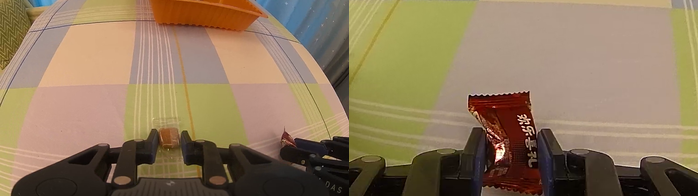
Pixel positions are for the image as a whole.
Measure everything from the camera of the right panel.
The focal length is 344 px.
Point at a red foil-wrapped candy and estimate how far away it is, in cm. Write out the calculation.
Location: (510, 140)
Edge pixels: (500, 94), (508, 190)
Span in the image = sqrt((508 - 500)^2 + (190 - 94)^2) = 96 px
Physical span ≈ 4.2 cm
Distance = focal length * physical span / span in the image = 344 * 4.2 / 96 = 15.0 cm
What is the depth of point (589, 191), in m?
0.075
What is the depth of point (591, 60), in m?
0.214
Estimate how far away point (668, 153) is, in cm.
16.7
